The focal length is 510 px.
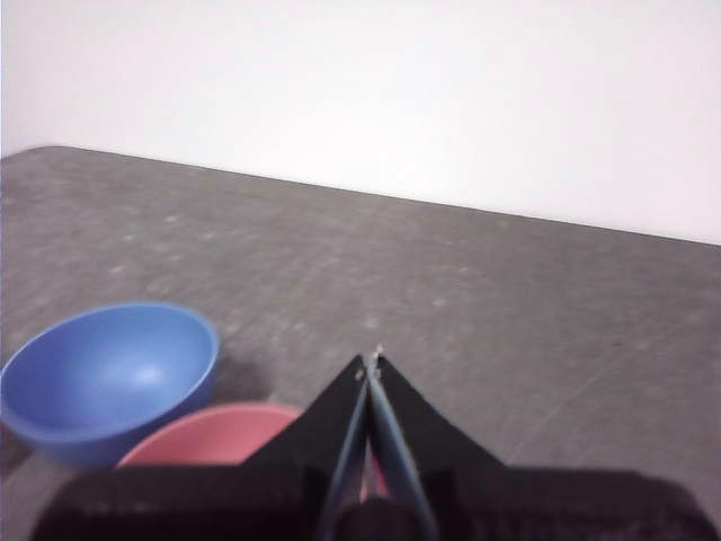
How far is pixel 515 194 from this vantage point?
2.587 ft

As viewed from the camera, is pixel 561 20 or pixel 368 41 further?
pixel 368 41

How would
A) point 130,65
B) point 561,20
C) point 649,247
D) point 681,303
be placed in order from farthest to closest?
point 130,65 → point 649,247 → point 561,20 → point 681,303

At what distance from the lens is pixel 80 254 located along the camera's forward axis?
0.644 meters

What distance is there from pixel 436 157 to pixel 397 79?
13.0 centimetres

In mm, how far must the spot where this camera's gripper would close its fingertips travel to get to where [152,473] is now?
81

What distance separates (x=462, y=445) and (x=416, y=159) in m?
0.751

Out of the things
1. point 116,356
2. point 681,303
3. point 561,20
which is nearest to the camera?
point 116,356

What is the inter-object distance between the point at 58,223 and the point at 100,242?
9.6cm

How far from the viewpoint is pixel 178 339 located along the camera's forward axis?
0.440 m

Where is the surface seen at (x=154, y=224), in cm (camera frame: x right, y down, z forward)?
(-30.2, -6.2, 71.7)

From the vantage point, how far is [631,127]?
0.693 meters

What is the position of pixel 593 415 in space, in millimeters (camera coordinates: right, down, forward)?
(195, 128, 446)

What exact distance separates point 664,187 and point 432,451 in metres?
0.768

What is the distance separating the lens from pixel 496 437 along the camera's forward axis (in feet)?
1.382

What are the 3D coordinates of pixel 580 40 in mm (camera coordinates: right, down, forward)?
(272, -295, 657)

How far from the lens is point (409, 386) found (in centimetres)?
10.8

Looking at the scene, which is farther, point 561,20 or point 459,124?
point 459,124

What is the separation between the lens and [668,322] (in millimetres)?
563

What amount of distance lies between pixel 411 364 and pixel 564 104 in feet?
1.460

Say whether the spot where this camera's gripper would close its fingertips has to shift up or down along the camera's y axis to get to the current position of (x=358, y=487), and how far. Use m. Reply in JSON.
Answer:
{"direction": "down", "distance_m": 0.023}

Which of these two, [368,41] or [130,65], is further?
[130,65]

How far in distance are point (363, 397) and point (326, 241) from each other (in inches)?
23.28

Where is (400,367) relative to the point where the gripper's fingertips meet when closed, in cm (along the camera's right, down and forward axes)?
(3.0, 6.9, 35.5)

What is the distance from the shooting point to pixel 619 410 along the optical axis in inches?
17.75

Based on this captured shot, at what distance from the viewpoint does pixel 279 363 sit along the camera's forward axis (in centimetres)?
48.9

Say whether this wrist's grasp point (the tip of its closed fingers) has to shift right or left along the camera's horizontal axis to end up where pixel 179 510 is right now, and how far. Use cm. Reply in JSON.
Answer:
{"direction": "left", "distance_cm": 1.9}
